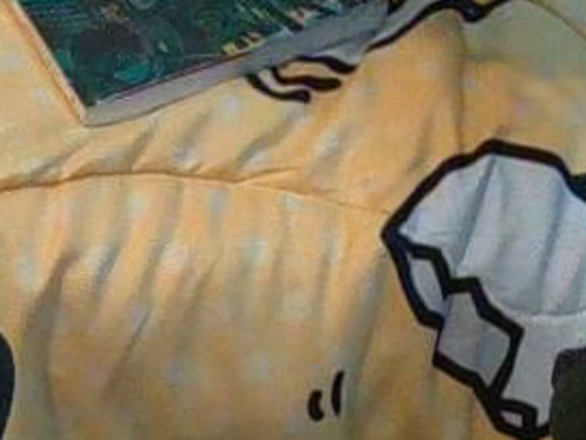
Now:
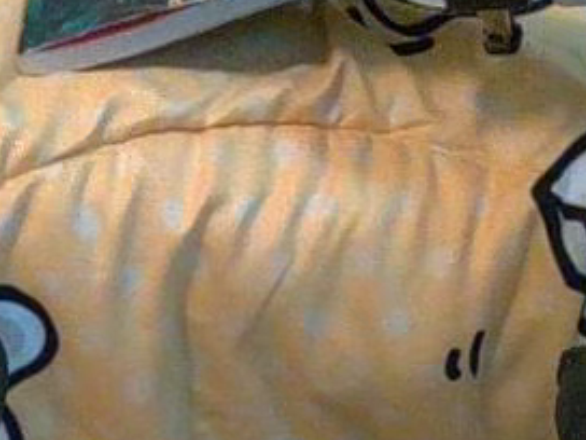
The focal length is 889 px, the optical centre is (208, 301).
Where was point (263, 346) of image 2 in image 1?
[128, 396]
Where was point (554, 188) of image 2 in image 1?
[403, 229]
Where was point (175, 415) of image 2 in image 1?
out of view
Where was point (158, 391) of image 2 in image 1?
out of view
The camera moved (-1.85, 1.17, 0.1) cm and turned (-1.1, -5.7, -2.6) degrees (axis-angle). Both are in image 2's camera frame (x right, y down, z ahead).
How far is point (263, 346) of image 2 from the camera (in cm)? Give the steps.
Match in image 1: (128, 396)
Lens distortion: small
Corrected for the turn = (128, 396) rotated by (1.1, 5.7, 2.6) degrees = (213, 377)
Shift in x = 213 − 263 = -50 px
Pixels from centre = 213 − 208 = 5 px
Depth = (focal length × move right − pixels from centre × move ahead) / shift = (889 × (-1.85) − 5 × 0.1) / (-50) = (-1644.65 − 0.5) / (-50) = -1645.15 / (-50) = 32.9 cm
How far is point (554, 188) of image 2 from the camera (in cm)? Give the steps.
Match in image 1: (403, 229)
Lens distortion: small
Corrected for the turn = (403, 229) rotated by (1.1, 5.7, 2.6) degrees = (502, 221)
Shift in x = 502 − 554 = -52 px
Pixels from centre = 502 − 208 = 294 px
Depth = (focal length × move right − pixels from centre × move ahead) / shift = (889 × (-1.85) − 294 × 0.1) / (-52) = (-1644.65 − 29.4) / (-52) = -1674.05 / (-52) = 32.2 cm
